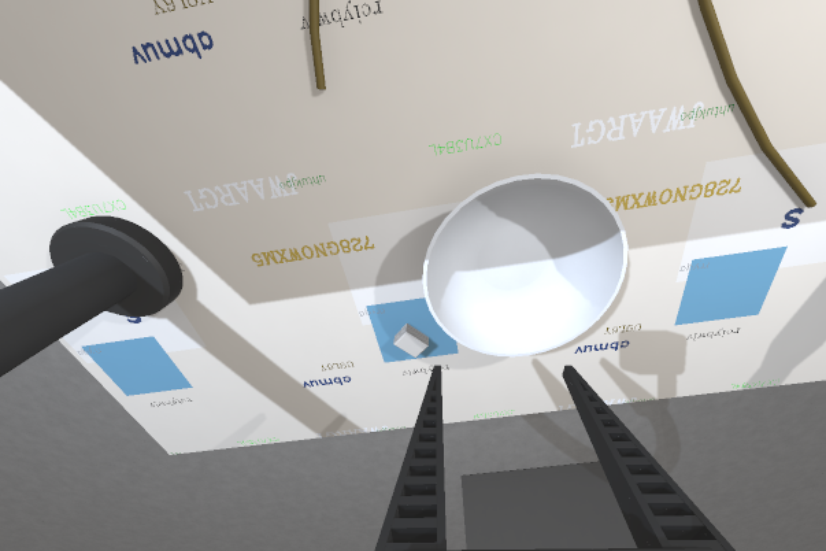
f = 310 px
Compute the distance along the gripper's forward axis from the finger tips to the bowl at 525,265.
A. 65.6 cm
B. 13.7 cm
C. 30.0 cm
B
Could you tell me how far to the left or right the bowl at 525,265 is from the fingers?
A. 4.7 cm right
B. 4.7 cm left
A
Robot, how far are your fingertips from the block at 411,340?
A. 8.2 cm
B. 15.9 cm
B
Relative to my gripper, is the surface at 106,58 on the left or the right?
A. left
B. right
A
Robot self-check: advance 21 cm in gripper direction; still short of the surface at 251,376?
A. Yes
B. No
B
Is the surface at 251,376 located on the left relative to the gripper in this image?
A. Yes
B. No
A
